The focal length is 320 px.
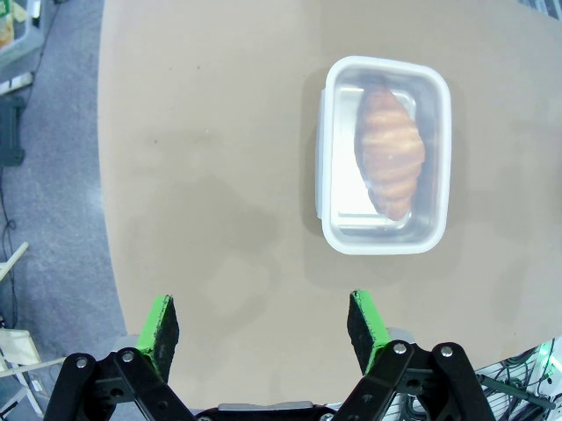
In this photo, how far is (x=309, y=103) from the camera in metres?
0.335

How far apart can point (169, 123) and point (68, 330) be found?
158.6cm

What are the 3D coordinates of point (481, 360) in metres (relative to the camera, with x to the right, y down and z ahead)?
(0.340, 0.234, 0.408)

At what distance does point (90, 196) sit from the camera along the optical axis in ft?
4.136

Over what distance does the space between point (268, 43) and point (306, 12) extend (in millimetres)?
60

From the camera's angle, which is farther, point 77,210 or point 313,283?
point 77,210

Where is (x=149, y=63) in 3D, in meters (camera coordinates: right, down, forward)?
(-0.144, -0.179, 0.322)

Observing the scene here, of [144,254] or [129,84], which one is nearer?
[129,84]

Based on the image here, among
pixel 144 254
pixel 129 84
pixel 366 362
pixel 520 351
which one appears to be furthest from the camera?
pixel 520 351

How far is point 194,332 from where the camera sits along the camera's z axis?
0.385 metres

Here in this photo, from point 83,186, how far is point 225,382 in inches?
47.86

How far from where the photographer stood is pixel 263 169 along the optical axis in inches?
13.70

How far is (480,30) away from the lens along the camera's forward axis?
0.312 meters

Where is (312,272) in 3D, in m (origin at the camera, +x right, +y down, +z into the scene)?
(0.045, 0.065, 0.371)

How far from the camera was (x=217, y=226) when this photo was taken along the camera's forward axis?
35.9 centimetres

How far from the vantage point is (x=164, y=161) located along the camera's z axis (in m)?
0.344

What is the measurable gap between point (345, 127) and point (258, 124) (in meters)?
0.096

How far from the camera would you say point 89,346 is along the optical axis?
4.551 feet

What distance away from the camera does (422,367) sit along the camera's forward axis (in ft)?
0.292

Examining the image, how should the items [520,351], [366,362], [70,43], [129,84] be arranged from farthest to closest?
[70,43]
[520,351]
[129,84]
[366,362]

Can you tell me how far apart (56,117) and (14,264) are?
82.8 centimetres

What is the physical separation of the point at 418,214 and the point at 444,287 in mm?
115
